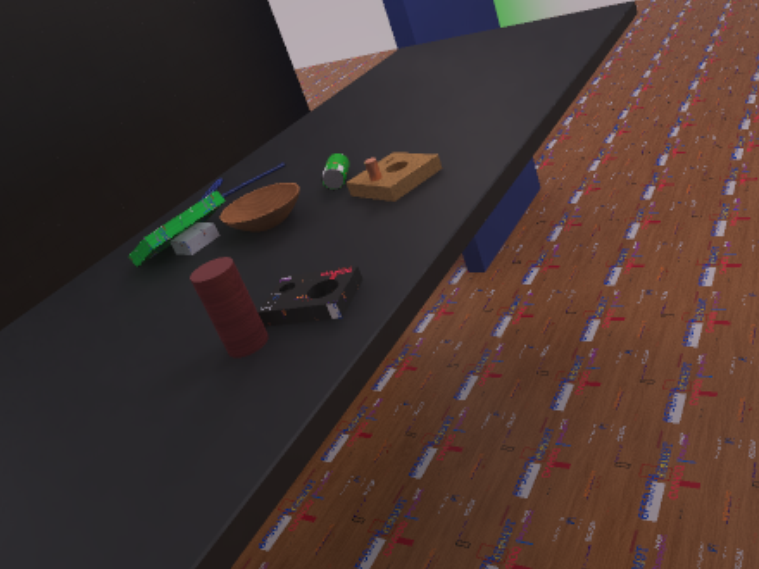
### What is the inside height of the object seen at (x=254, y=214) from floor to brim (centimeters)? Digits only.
2.7

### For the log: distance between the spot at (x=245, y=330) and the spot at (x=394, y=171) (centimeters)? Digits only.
37.4

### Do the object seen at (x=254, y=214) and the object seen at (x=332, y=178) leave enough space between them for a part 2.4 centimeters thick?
Yes

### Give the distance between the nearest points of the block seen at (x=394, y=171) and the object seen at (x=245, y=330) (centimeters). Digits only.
26.9

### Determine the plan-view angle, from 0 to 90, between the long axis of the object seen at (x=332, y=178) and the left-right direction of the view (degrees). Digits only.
86

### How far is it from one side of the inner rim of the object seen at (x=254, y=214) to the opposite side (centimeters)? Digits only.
10.8

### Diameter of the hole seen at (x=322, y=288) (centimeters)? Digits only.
3.4

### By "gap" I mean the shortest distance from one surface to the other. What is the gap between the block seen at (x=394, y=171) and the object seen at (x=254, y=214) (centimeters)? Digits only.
6.4

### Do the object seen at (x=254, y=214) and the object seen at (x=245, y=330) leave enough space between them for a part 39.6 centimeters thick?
No

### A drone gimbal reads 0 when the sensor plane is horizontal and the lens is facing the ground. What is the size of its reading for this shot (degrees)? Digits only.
62

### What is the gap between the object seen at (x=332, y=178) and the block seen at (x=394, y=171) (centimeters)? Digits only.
3.2

